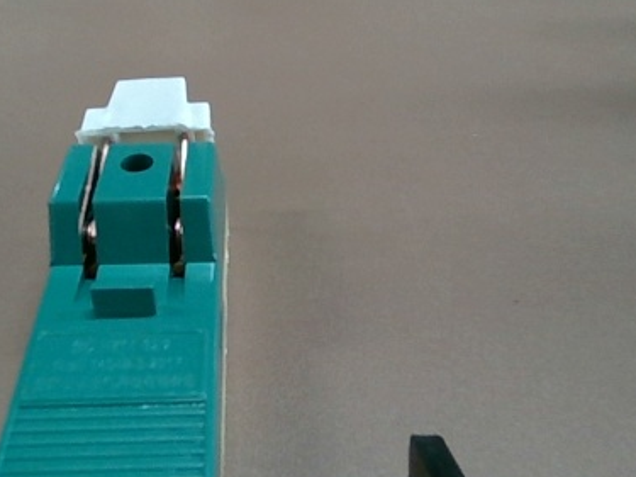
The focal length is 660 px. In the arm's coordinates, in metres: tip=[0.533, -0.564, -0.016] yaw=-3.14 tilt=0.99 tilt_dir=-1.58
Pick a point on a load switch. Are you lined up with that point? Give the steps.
Load switch: at (116, 377)
Spot straight below the gripper: (218, 452)
Error right in the image ≈ -0.019 m
Error up in the image ≈ -0.004 m
Image right, in the arm's axes = (cos(yaw), sin(yaw)) = (cos(-3.14), sin(-3.14)) = (-1.000, -0.002)
Image up, in the arm's axes = (-sin(yaw), cos(yaw)) = (0.002, -1.000)
Move = error right * image right + error up * image up = -0.019 * (-1.000, -0.002) + (-0.004) * (0.002, -1.000) = (0.019, 0.004) m
New position = tip + move = (0.533, -0.564) + (0.019, 0.004) = (0.552, -0.560) m
Length of the move = sqrt(0.019^2 + 0.004^2) = 0.019 m
Lined up (within 0.02 m)? 0.019 < 0.02, so yes
